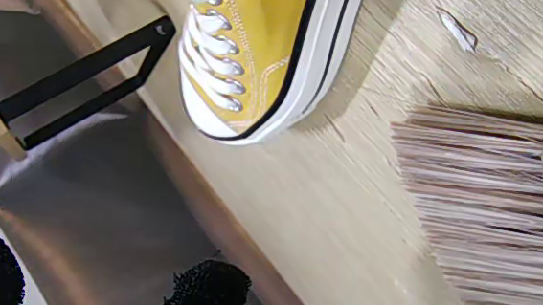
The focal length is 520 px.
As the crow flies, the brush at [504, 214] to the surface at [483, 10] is 0.07 m.
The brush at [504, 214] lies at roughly 0.18 m from the camera.
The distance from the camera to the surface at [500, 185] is 0.18 m.
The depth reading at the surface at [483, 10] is 0.18 m.
